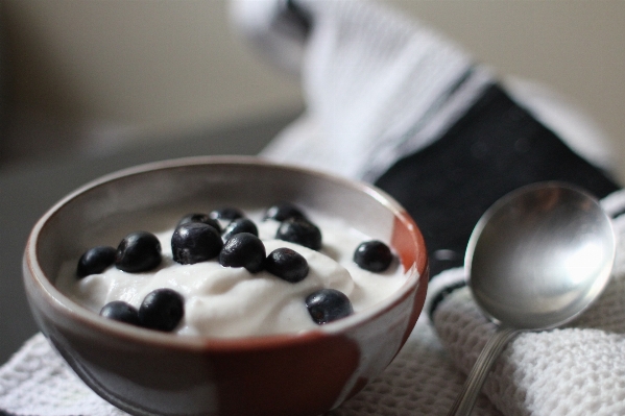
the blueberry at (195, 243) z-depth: 29.0 centimeters
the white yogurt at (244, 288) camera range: 27.5 centimeters
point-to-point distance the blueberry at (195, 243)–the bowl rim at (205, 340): 5.6 centimeters
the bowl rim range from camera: 24.0 centimeters
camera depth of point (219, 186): 35.5 centimeters
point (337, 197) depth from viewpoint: 34.9 centimeters
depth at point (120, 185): 32.9 centimeters
